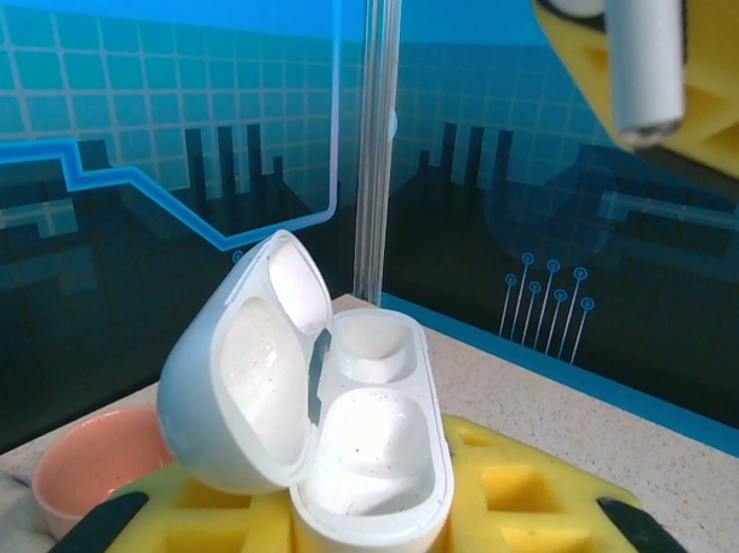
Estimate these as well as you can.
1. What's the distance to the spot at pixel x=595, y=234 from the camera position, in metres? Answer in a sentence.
The spot at pixel x=595, y=234 lies at roughly 0.607 metres from the camera.
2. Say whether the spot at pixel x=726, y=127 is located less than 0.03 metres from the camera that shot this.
no
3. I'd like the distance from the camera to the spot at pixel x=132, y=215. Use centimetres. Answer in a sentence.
From where the picture was taken, the spot at pixel x=132, y=215 is about 50.6 centimetres away.
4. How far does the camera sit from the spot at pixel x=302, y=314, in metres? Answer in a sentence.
Along the camera's viewing axis, the spot at pixel x=302, y=314 is 0.086 metres out.
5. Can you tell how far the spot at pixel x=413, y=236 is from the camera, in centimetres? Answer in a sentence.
From where the picture was taken, the spot at pixel x=413, y=236 is about 78.8 centimetres away.
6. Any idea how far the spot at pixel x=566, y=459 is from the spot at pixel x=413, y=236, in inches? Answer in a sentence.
From the spot at pixel x=566, y=459 to the spot at pixel x=413, y=236 it is 16.2 inches.
